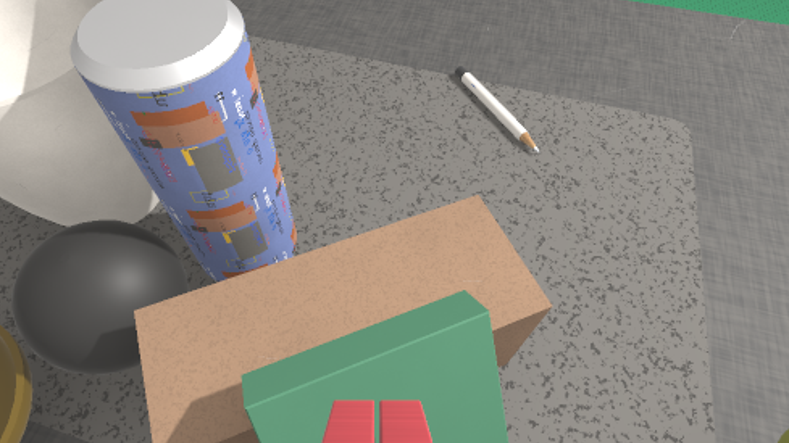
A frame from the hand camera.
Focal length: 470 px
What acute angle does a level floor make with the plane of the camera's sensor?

35 degrees.

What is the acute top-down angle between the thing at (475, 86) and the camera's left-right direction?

60 degrees.

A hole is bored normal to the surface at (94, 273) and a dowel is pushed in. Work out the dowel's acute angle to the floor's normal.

22 degrees.

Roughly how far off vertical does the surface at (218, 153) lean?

0 degrees.

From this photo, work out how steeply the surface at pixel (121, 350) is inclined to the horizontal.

78 degrees.

